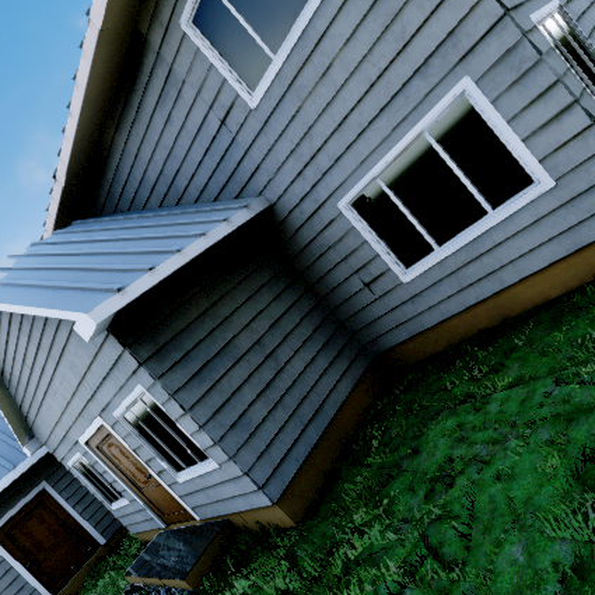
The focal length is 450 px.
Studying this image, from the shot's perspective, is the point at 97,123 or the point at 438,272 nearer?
the point at 438,272

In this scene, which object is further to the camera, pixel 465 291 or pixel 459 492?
pixel 465 291

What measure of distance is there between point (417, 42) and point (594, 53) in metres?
2.86

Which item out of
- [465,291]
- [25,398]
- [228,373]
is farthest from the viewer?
[25,398]

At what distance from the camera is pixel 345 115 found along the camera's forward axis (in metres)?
5.58

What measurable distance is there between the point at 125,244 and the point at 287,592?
488 centimetres

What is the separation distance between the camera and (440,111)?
16.7 feet

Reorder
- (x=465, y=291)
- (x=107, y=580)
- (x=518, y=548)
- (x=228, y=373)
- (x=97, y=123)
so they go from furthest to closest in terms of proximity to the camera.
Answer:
(x=107, y=580)
(x=97, y=123)
(x=465, y=291)
(x=228, y=373)
(x=518, y=548)

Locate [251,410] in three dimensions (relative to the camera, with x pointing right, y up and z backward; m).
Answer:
(-0.58, -1.42, -5.41)

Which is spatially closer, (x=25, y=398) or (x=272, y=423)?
(x=272, y=423)

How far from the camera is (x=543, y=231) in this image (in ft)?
16.9

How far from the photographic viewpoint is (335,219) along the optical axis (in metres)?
6.32

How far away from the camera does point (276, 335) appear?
622cm

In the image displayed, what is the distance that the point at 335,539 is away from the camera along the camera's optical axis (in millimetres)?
4512

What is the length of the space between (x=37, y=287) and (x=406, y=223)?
4.74 metres

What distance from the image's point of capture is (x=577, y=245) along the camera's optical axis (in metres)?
5.05

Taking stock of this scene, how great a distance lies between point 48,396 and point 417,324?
6.11 meters

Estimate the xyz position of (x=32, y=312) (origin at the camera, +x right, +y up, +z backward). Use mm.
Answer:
(-3068, -182, -4954)

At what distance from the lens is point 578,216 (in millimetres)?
4924

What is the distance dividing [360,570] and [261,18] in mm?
5953

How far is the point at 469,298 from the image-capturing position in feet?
19.4

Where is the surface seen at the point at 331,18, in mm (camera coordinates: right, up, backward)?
(319, 2880, -5172)

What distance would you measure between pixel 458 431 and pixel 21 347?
6.28 m
